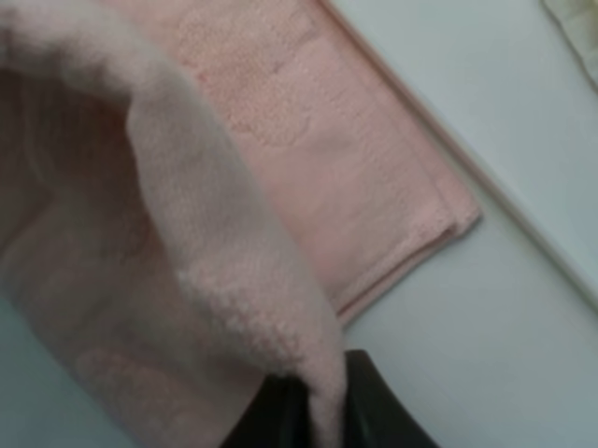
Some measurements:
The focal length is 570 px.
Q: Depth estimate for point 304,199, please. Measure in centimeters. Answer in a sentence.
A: The z-distance from the camera to point 304,199 is 17.7 cm.
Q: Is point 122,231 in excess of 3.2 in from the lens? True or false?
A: True.
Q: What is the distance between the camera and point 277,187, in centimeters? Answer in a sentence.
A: Along the camera's viewing axis, point 277,187 is 17.6 cm out.
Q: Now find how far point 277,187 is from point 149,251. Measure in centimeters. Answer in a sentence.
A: Between point 149,251 and point 277,187, the distance is 4.3 cm.
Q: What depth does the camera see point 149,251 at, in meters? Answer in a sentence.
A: Relative to the camera, point 149,251 sits at a depth of 0.157 m.
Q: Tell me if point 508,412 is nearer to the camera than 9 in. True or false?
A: True.
